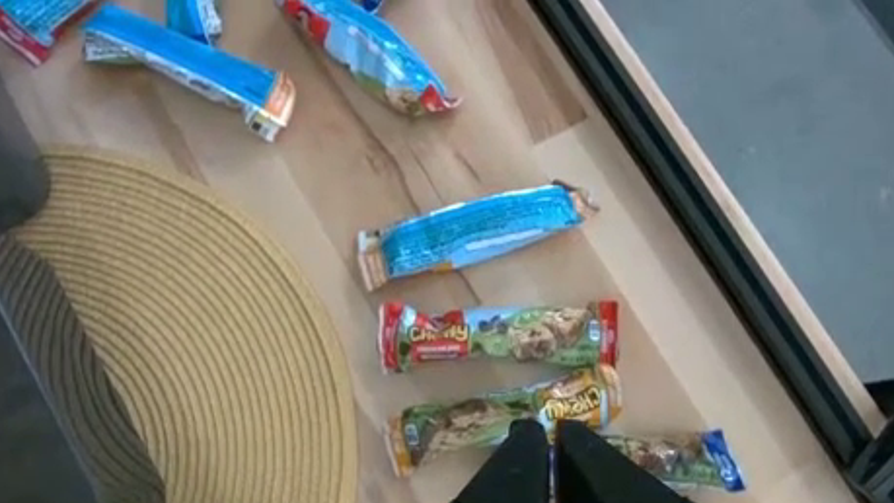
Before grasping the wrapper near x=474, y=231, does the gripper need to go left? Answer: Yes
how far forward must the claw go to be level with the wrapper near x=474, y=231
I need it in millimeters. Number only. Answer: 254
